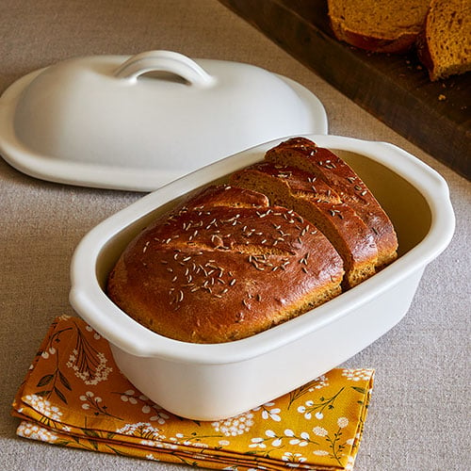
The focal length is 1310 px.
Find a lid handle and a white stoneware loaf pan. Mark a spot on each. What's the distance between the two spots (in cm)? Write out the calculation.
Lid handle: pixel (164, 65), depth ≈ 121.0 cm
White stoneware loaf pan: pixel (293, 338), depth ≈ 89.3 cm
Gap across the image ≈ 25.1 cm
Depth gap = 121.0 - 89.3 = 31.7 cm
Distance = √(gap across the image² + depth gap²) = √(25.1² + 31.7²) = 40.4 cm
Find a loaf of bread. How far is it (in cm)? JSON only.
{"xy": [253, 248], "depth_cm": 95.0}
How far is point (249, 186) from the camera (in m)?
1.033
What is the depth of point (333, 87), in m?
1.418
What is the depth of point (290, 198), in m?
1.005
